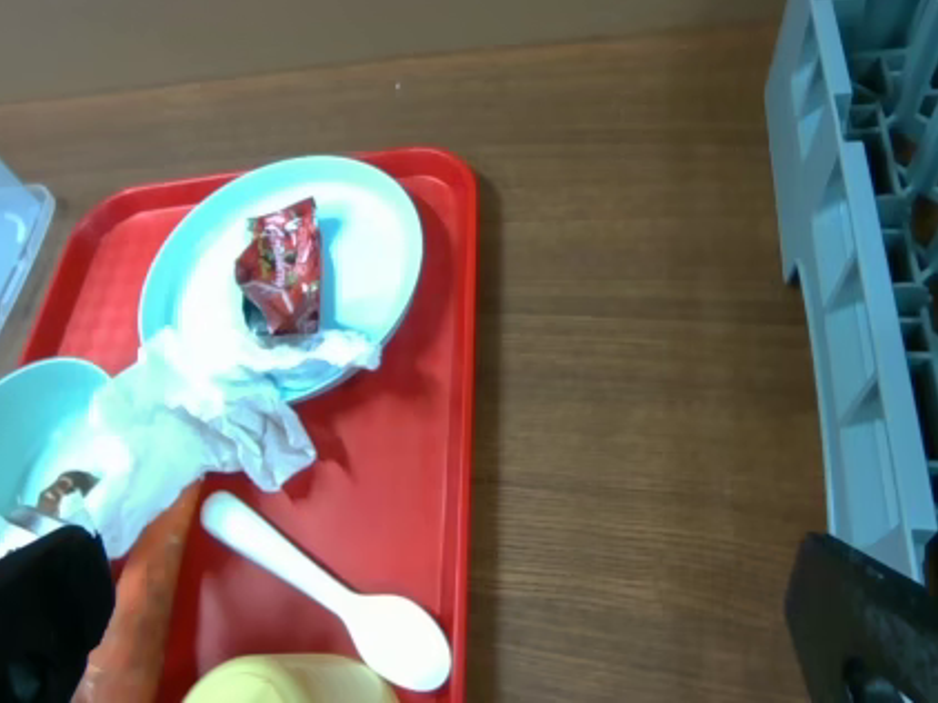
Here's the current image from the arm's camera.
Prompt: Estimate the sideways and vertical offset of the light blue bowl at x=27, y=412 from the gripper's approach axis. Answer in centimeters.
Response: Left 24.5 cm; down 16.3 cm.

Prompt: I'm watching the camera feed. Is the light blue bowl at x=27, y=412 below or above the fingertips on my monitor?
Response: Above.

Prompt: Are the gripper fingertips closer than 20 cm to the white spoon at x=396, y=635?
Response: No.

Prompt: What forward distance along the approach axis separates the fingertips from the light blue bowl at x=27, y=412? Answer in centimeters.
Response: 28.2 cm.

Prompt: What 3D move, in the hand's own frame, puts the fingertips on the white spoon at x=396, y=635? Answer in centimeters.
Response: Left 2.1 cm; down 19.6 cm; forward 15.6 cm.

